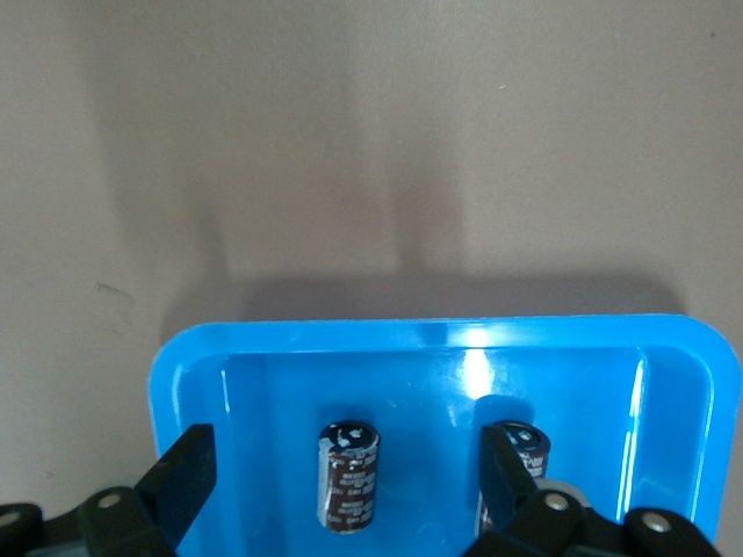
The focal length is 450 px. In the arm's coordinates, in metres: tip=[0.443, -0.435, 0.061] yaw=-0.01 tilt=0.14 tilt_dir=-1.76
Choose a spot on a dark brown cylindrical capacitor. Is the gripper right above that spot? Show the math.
Dark brown cylindrical capacitor: pixel (350, 443)
Going straight down, the gripper lands at: (358, 376)
Error right in the picture ≈ -0.004 m
Error up in the picture ≈ -0.025 m
Picture right, in the arm's axes = (cos(yaw), sin(yaw)) = (cos(-0.01), sin(-0.01)) = (1.000, -0.010)
Picture up, in the arm's axes = (-sin(yaw), cos(yaw)) = (0.010, 1.000)
Move = error right * picture right + error up * picture up = -0.004 * (1.000, -0.010) + (-0.025) * (0.010, 1.000) = (-0.004, -0.025) m
New position = tip + move = (0.443, -0.435) + (-0.004, -0.025) = (0.439, -0.460) m
Length of the move = sqrt((-0.004)^2 + (-0.025)^2) = 0.025 m
Lined up (within 0.02 m)? 0.025 >= 0.02, so no
